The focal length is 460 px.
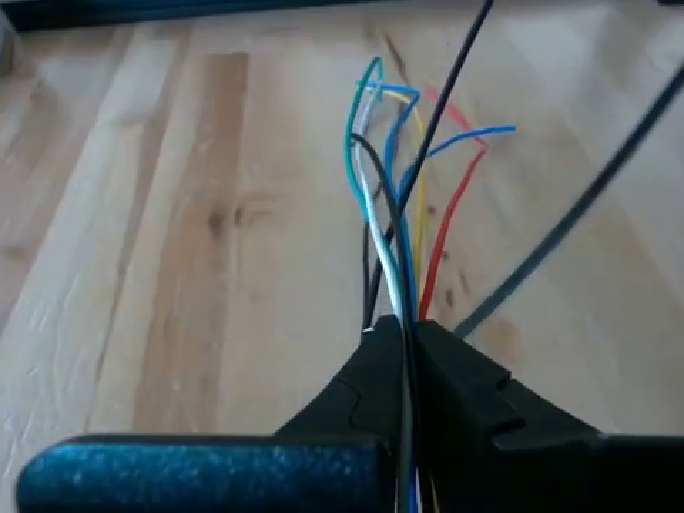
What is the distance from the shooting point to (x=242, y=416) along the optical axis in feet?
0.515

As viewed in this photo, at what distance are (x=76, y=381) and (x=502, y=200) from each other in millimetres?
192

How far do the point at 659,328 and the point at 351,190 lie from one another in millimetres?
142

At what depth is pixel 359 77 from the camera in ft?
0.958

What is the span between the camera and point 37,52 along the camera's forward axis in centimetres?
33.9

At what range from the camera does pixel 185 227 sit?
0.709ft

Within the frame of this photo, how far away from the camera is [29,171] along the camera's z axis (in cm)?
25.0

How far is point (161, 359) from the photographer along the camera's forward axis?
0.173m

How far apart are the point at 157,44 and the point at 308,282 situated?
0.248 meters

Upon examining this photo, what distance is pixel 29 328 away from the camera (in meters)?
0.186

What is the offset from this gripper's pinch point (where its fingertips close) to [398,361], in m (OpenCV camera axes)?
(-0.005, -0.002, -0.029)

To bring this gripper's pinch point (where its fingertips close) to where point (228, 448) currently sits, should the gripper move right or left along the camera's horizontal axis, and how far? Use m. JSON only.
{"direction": "left", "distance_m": 0.023}

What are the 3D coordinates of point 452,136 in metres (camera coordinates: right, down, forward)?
(0.060, -0.065, 0.248)

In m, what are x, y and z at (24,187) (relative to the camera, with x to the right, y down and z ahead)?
(-0.163, -0.035, 0.242)

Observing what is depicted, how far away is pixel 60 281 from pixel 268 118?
13.7 cm

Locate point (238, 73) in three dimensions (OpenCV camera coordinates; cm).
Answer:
(-6.7, -11.9, 30.4)

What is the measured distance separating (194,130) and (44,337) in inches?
5.34

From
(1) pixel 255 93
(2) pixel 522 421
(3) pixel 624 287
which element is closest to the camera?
(2) pixel 522 421

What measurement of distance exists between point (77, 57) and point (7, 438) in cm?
27.4

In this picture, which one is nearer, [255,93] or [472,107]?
[472,107]

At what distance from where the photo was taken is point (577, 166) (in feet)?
0.746

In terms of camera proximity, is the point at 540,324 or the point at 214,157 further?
the point at 214,157

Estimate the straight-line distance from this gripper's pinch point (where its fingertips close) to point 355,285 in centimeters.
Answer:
8.1

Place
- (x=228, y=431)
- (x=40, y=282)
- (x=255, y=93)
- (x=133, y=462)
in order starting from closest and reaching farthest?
(x=133, y=462)
(x=228, y=431)
(x=40, y=282)
(x=255, y=93)

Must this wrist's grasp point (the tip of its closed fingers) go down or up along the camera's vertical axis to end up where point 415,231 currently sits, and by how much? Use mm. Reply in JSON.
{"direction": "up", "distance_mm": 31}

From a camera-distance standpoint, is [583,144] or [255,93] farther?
[255,93]

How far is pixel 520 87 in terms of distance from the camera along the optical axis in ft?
0.902
